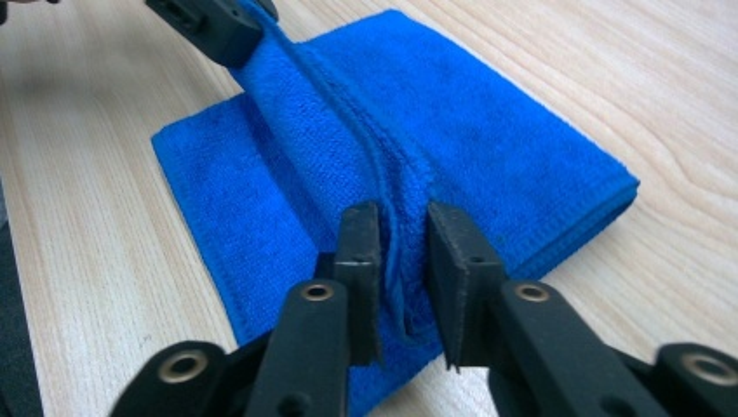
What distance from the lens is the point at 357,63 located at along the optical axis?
0.592ft

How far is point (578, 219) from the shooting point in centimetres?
12.4

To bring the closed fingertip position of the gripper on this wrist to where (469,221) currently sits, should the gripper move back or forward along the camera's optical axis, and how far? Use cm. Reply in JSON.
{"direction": "back", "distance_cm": 2.7}

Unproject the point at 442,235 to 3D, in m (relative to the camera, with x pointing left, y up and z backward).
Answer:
(-0.016, -0.006, -0.081)

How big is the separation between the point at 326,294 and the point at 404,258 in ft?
0.098

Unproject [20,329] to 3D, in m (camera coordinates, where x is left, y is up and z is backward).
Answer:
(0.140, -0.049, -0.152)

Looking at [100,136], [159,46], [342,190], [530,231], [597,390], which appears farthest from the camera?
[159,46]

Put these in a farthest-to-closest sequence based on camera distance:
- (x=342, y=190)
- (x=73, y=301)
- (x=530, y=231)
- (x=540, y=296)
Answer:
(x=73, y=301)
(x=530, y=231)
(x=342, y=190)
(x=540, y=296)

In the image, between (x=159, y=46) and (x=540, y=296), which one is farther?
(x=159, y=46)

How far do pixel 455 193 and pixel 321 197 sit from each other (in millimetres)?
57

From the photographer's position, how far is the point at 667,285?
13.7cm

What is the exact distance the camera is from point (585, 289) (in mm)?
138

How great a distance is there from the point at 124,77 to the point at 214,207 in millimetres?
122

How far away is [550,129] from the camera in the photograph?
14.6 centimetres

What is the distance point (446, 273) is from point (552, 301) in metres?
0.020

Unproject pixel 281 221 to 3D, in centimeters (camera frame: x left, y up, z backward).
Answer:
(3.4, -0.5, -14.7)

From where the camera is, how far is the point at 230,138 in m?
0.169

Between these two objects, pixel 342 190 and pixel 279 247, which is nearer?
pixel 342 190

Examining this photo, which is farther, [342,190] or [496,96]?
[496,96]

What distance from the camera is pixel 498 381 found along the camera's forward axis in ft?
0.222

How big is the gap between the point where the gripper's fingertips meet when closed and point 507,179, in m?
0.052

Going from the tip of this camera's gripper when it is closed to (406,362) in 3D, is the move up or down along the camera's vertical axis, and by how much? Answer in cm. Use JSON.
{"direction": "down", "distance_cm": 3.4}

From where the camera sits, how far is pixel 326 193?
103mm

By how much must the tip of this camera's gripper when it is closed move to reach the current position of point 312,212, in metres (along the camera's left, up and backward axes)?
(0.030, 0.005, -0.030)

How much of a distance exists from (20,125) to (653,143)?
1.033 ft

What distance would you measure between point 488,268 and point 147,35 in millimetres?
259

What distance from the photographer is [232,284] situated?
13.9 centimetres
